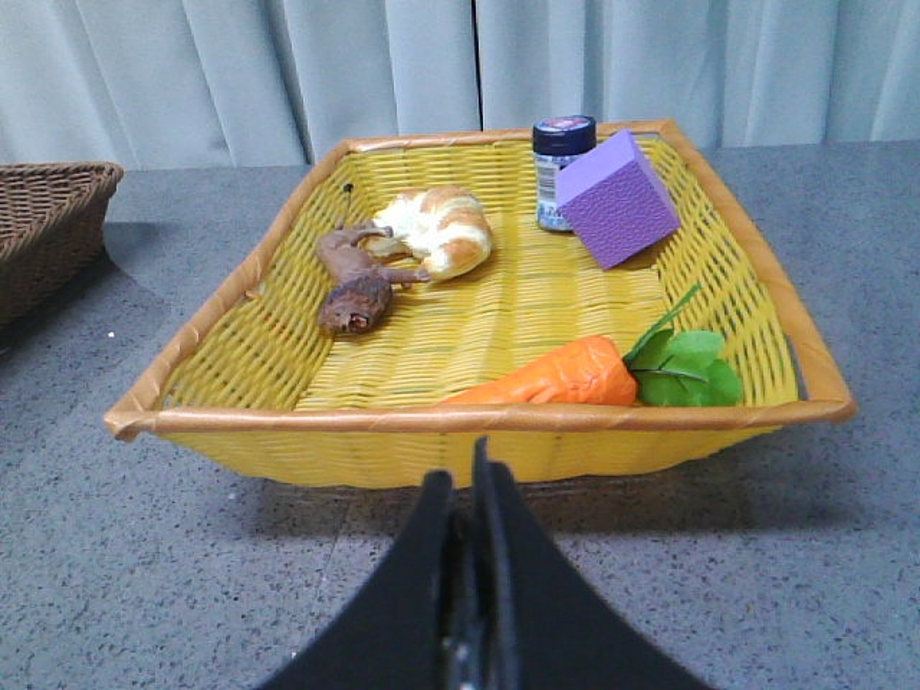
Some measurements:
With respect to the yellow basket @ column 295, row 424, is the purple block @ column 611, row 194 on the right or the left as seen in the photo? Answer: right
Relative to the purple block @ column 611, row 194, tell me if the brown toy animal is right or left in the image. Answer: left
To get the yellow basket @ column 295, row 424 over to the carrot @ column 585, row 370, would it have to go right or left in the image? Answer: right
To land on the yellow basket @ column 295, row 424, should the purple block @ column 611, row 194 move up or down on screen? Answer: down
